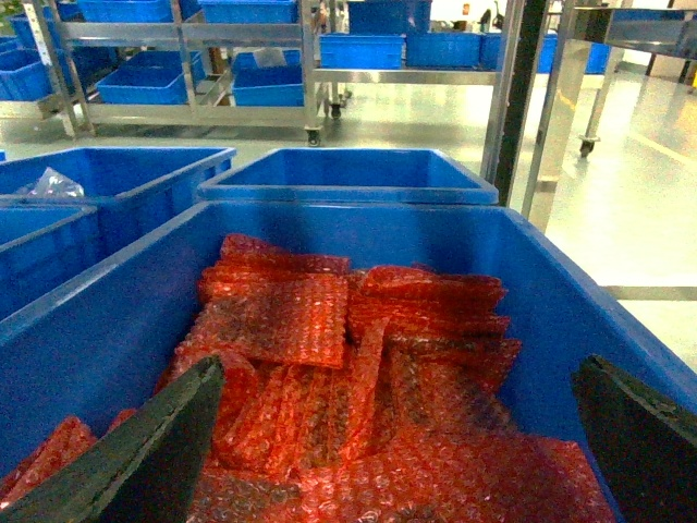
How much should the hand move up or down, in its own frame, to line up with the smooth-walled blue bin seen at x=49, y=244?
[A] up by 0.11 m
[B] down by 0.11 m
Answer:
B
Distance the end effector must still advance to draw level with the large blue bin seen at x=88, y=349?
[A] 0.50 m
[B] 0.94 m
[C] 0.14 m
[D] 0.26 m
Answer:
C
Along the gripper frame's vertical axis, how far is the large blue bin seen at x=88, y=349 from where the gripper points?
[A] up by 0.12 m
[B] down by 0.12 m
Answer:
B
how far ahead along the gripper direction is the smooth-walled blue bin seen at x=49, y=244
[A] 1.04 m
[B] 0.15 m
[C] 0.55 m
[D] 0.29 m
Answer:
D
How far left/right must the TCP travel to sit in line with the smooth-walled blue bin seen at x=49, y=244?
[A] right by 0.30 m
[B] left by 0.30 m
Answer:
B
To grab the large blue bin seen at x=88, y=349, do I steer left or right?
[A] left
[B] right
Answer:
A
